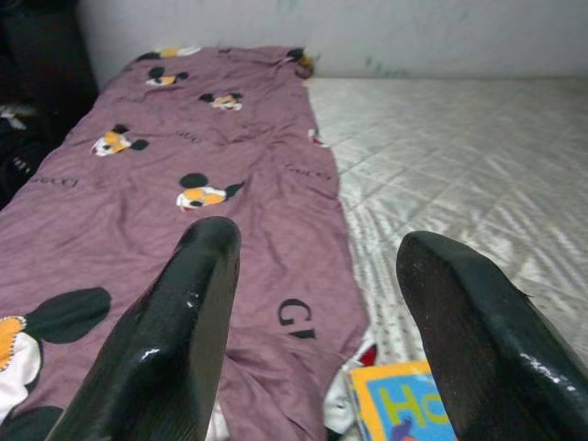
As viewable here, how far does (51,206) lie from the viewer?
67.7 centimetres

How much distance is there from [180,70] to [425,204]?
0.891m

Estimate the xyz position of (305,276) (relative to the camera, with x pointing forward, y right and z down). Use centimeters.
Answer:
(53.3, 1.3, 7.9)

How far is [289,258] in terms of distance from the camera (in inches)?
22.07

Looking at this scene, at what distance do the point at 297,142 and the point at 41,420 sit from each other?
68.3cm

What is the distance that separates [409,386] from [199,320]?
0.422 metres

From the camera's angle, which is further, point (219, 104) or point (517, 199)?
point (219, 104)

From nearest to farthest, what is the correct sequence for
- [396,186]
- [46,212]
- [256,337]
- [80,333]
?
1. [256,337]
2. [80,333]
3. [46,212]
4. [396,186]

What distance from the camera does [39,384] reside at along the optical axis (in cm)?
40.1

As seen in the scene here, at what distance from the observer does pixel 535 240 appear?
2.120 feet

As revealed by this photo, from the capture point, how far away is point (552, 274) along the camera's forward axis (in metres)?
0.580

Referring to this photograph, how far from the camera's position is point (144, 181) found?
74.4cm

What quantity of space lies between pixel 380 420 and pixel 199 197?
1.599ft

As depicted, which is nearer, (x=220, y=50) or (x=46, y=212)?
(x=46, y=212)

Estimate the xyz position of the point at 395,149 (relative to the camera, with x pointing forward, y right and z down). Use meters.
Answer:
(0.913, 0.243, -0.175)

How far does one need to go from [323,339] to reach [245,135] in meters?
0.593

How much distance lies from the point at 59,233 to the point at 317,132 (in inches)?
23.82

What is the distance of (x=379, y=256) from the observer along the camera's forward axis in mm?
606

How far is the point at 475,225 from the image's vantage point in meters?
0.676

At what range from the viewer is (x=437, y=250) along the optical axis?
8.4 centimetres

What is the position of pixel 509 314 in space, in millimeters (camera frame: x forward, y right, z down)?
(62, 35, 16)

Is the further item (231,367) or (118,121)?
(118,121)

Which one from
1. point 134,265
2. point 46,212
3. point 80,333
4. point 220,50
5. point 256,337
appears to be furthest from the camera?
point 220,50
